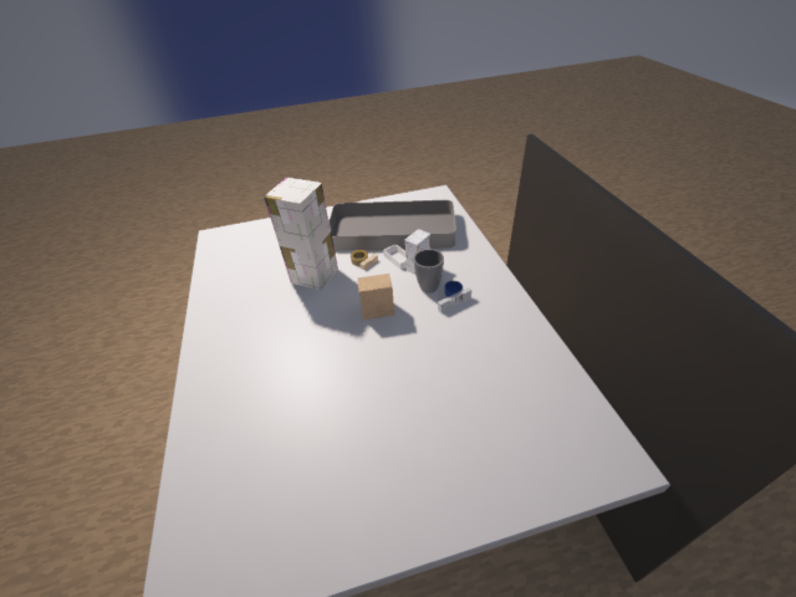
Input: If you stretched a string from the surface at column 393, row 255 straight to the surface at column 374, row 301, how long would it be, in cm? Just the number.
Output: 24.6
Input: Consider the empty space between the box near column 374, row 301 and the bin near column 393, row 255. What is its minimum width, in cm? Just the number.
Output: 12.2
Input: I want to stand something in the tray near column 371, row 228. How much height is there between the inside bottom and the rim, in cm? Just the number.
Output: 4.7
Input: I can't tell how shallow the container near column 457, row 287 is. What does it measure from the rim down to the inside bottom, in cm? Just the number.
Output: 2.0
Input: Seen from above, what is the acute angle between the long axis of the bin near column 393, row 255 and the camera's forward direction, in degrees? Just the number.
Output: 34
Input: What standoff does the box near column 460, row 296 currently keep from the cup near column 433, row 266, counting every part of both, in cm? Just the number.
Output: 5.0
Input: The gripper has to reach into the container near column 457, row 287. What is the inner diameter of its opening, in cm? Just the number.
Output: 4.2
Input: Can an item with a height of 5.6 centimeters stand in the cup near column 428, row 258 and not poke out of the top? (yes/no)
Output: Yes.
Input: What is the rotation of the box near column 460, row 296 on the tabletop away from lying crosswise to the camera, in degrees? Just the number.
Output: 31
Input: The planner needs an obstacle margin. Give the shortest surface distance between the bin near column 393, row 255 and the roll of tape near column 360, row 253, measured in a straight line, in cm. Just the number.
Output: 4.3
